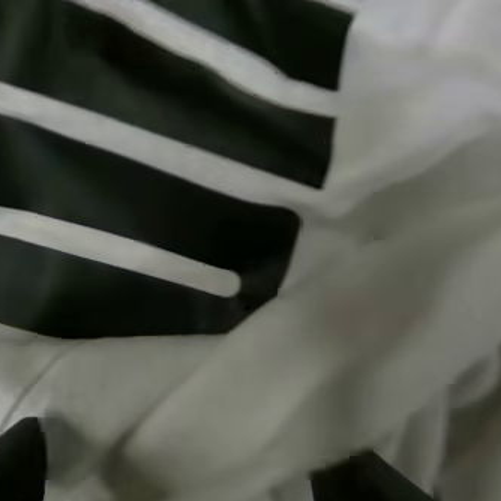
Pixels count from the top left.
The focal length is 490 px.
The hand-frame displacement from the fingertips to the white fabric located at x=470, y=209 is 7 centimeters to the right, 3 centimeters up and 4 centimeters forward.
